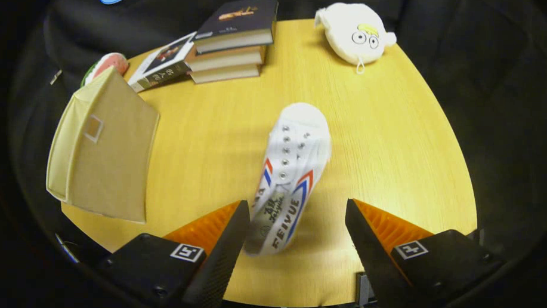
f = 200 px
1. To grasp the shoe at (290, 178), what opening width is needed? (in cm)
6.9cm.
